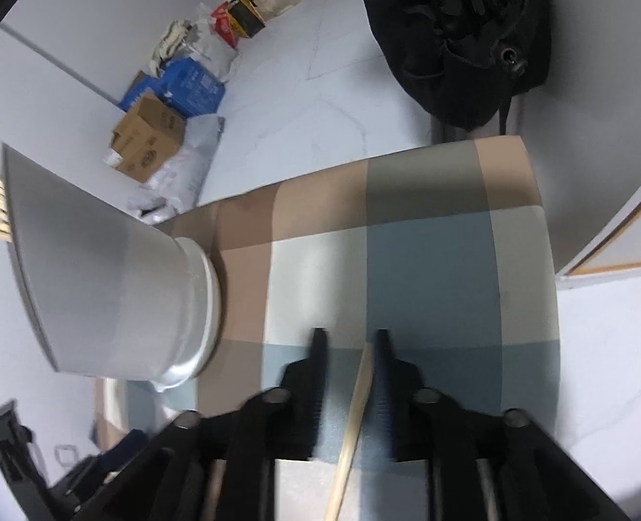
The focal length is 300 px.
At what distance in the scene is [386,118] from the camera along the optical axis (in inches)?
27.25

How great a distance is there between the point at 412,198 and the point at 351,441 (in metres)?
0.125

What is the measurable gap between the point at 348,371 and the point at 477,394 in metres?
0.061

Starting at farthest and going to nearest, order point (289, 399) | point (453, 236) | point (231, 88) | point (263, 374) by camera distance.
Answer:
point (231, 88)
point (263, 374)
point (453, 236)
point (289, 399)

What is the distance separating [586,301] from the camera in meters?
0.383

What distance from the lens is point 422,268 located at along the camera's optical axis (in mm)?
131

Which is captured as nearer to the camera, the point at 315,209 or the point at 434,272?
the point at 434,272

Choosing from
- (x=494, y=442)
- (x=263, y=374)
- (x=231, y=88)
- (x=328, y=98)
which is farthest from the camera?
(x=231, y=88)

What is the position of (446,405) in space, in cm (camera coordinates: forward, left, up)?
(6.8, -3.4, -4.0)

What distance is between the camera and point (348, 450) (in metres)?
0.122

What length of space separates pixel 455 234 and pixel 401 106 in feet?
2.284

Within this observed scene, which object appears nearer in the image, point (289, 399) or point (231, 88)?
point (289, 399)

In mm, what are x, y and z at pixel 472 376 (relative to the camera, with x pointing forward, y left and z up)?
(106, -63, -50)

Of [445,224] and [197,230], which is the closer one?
[445,224]

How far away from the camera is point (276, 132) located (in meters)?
0.884

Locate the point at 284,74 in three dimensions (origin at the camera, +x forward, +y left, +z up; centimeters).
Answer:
(98.7, 15.7, 72.2)

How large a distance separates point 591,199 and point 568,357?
14.88 inches

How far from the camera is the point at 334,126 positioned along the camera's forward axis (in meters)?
0.770

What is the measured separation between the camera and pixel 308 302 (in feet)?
0.516

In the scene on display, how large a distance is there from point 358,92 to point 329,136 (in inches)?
6.77

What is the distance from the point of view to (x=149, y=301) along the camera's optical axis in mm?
146

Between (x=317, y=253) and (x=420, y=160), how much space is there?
0.249 feet

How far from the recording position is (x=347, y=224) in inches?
6.22
